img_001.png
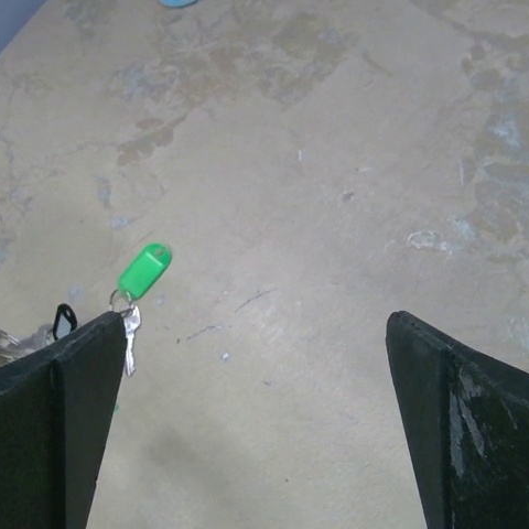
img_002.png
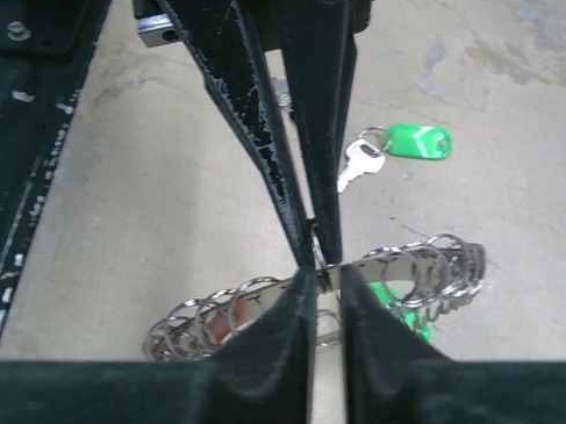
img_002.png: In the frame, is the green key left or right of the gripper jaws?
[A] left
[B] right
B
